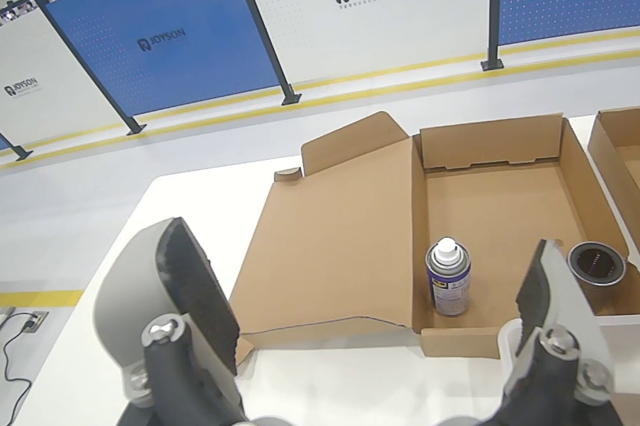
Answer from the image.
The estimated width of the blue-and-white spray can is 1.6 inches.
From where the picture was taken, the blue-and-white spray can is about 12.8 inches away.
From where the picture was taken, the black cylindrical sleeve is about 13.0 inches away.
